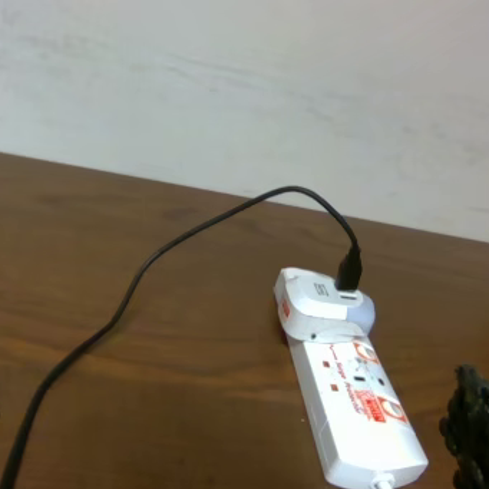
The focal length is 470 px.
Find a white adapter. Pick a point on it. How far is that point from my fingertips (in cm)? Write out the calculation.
Where the fingertips would meet: pixel (204, 426), depth ≈ 9.5 cm
White adapter: pixel (370, 450), depth ≈ 27.0 cm
Ahead = object depth − fingertip depth = 27.0 − 9.5 = 17.5 cm
Right of the fingertips ≈ 9.7 cm
Down from the fingertips ≈ 7.9 cm
Total distance = √(ahead² + right² + down²) = √(17.5² + 9.7² + 7.9²) = 21.5 cm
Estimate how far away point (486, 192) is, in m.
0.634
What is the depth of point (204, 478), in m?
0.261
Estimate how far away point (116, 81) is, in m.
0.541
